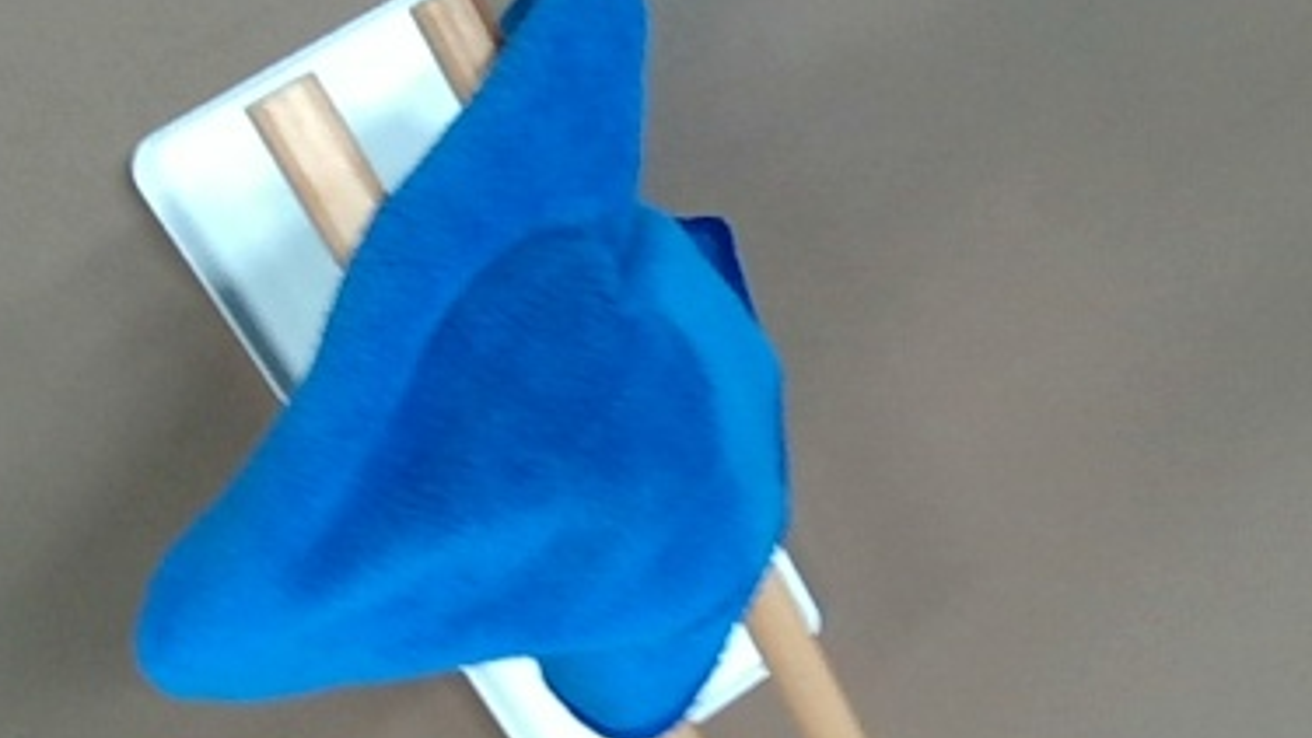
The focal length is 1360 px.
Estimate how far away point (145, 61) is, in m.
0.358
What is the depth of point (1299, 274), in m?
0.501
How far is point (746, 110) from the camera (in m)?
0.416
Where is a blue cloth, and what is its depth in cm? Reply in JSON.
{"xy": [519, 463], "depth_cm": 24.3}
